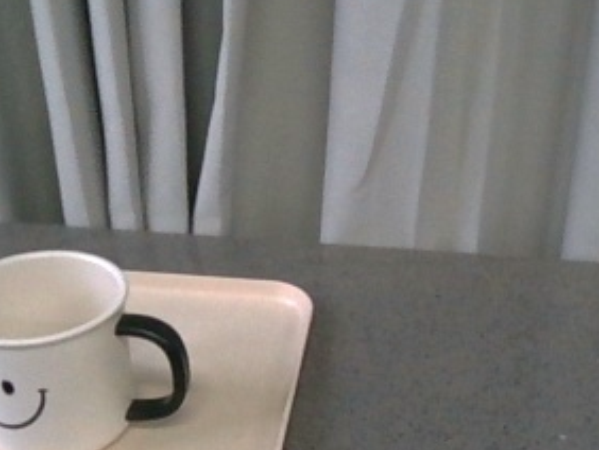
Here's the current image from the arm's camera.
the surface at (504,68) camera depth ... 0.611 m
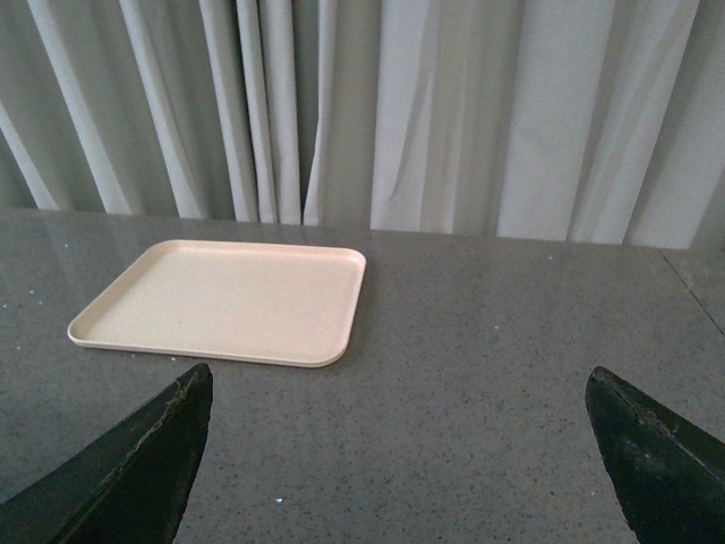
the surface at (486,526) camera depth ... 0.314 m
